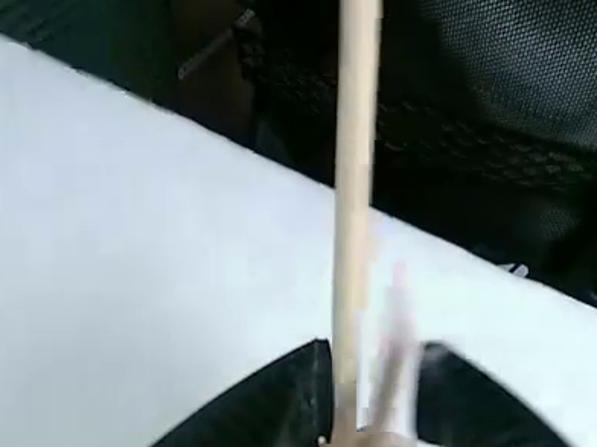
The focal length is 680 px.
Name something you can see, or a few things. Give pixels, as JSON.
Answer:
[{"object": "black mesh chair", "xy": [567, 50]}, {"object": "wooden chopstick", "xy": [361, 125]}]

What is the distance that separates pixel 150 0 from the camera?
3.683ft

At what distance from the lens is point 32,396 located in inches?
12.60

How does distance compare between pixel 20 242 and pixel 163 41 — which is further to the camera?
pixel 163 41

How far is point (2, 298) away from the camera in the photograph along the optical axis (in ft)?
1.158

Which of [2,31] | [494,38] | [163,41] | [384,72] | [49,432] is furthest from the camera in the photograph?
[163,41]

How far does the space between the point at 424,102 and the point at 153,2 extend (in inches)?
25.39

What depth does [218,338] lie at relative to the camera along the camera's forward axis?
34.7 centimetres

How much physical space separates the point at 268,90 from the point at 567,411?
505mm

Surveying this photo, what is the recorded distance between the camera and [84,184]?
407mm

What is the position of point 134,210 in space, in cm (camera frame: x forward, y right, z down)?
(39.8, -9.0, -0.7)

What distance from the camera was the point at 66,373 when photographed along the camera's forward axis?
329 mm

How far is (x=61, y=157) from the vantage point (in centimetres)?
42.0

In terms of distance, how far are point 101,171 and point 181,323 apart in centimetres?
11.6

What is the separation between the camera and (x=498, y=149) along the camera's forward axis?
0.623m

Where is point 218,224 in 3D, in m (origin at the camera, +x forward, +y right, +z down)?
(0.397, -0.045, 0.001)

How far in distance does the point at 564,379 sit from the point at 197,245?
0.209 meters

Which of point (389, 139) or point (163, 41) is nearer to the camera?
point (389, 139)
